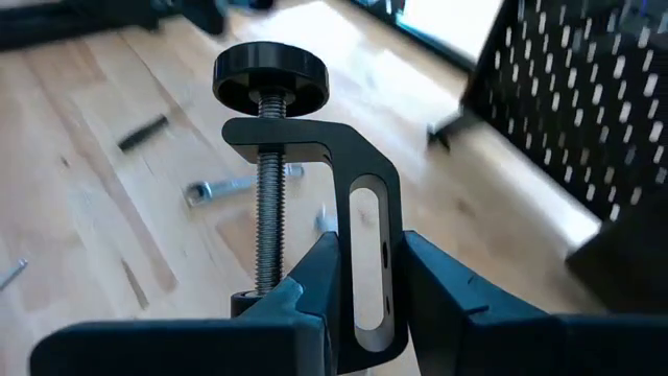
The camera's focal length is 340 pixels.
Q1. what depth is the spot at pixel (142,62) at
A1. 42.1 centimetres from the camera.

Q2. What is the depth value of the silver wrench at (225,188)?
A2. I'd say 31.0 centimetres.

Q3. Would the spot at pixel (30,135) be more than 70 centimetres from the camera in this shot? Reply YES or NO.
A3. NO

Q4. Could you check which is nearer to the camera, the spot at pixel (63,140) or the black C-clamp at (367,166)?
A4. The black C-clamp at (367,166), it seems.

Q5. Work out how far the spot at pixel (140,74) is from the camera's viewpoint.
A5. 40.5 centimetres from the camera.

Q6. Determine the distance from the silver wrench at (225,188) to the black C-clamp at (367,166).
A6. Estimated: 23.6 centimetres.

